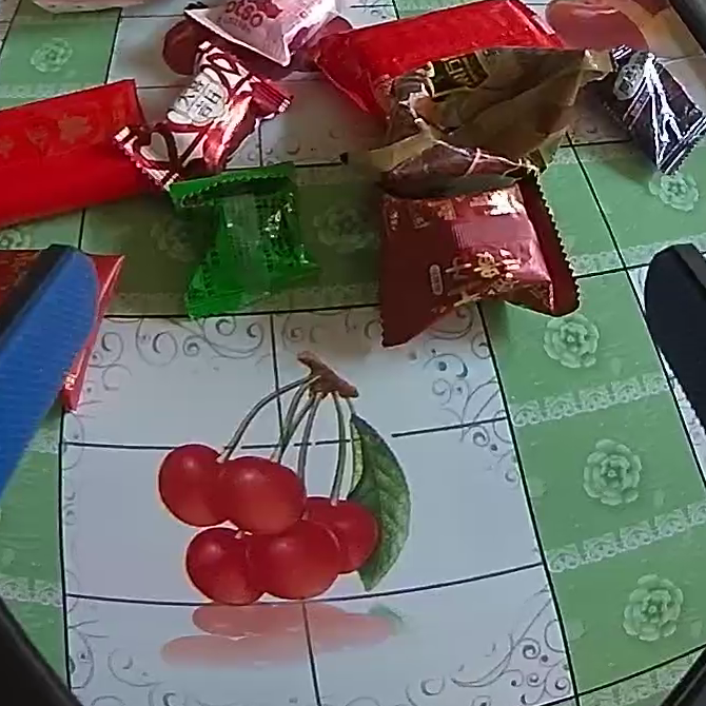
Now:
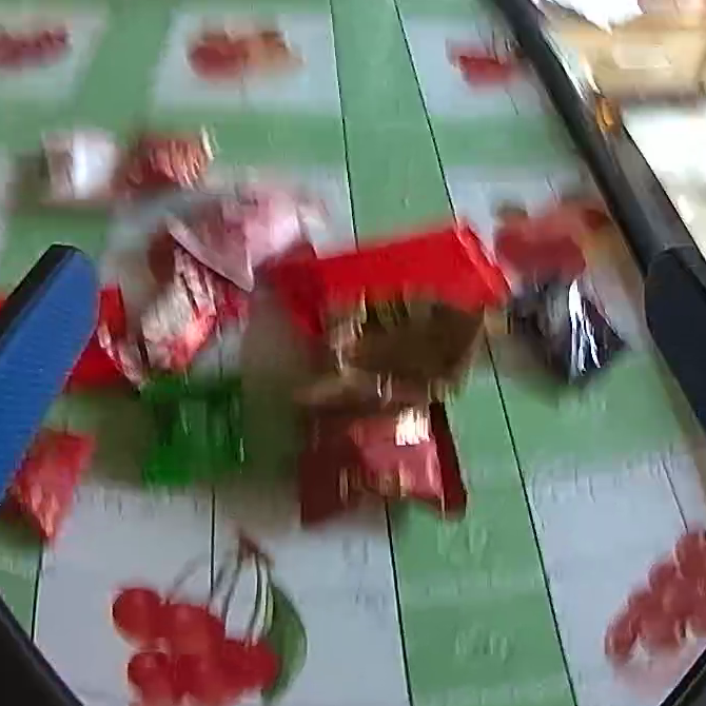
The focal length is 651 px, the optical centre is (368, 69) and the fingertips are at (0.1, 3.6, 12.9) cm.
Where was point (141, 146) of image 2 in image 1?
out of view
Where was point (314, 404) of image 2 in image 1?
[394, 172]
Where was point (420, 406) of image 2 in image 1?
[512, 177]
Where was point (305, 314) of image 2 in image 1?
[356, 90]
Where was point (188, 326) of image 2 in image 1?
[219, 108]
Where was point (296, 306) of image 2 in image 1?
[344, 82]
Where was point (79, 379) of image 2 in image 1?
[94, 192]
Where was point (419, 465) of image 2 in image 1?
[521, 244]
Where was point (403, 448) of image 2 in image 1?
[502, 223]
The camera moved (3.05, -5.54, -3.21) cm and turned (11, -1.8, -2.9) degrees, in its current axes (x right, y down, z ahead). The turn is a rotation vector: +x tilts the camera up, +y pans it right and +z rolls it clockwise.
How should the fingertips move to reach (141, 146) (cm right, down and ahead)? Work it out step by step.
Match in image 1: out of view, so can't triangulate
Estimated depth ≈ 36.2 cm
Right of the camera ≈ -13.3 cm
Down from the camera ≈ 4.5 cm
Offset = (right, down, depth) − fingertips = (-13.3, 4.5, 36.2) − (0.1, 3.6, 12.9) = (-13.4, 0.9, 23.3) cm
Between the fingers? no
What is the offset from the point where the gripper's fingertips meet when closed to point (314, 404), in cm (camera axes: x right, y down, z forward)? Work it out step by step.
Match in image 1: (394, 172)
Lens distortion: too large to triangulate
Estimated depth ≈ 21.6 cm
Right of the camera ≈ -2.0 cm
Down from the camera ≈ 12.3 cm
Offset = (right, down, depth) − fingertips = (-2.0, 12.3, 21.6) − (0.1, 3.6, 12.9) = (-2.1, 8.7, 8.7) cm
Between the fingers? no
